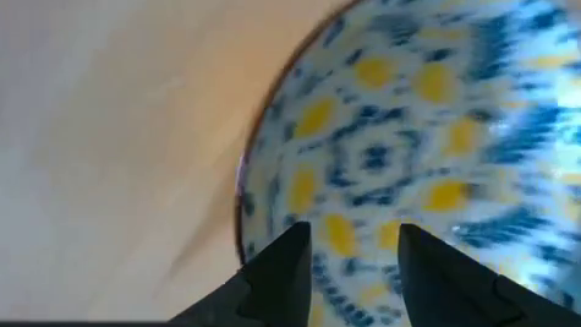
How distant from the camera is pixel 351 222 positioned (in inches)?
6.24

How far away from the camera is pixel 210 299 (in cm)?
6.4

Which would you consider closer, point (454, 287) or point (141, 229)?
point (454, 287)

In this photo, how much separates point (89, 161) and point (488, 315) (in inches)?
4.91

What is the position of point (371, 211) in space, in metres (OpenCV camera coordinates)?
(0.034, 0.020, 0.161)

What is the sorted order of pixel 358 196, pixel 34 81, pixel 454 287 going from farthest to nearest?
pixel 358 196
pixel 34 81
pixel 454 287

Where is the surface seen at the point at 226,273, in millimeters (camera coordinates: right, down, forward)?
(-25, 44, 159)

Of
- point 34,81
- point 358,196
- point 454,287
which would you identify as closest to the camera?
point 454,287

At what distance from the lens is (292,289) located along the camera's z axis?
7.1cm

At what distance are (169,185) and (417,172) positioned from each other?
0.098 meters

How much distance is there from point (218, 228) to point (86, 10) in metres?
0.083

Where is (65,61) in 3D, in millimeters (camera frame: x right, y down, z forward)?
(-67, -30, 125)

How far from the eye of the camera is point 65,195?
0.135 m

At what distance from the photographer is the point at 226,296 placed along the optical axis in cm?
6.5

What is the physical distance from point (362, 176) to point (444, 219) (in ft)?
0.138

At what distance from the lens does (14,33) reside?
12.0 cm

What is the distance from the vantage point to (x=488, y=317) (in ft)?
0.192

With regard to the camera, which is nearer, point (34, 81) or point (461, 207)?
point (34, 81)

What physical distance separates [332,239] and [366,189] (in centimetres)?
2.5

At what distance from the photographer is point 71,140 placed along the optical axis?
13.1cm

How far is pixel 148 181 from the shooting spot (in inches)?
5.56

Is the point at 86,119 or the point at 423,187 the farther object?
the point at 423,187
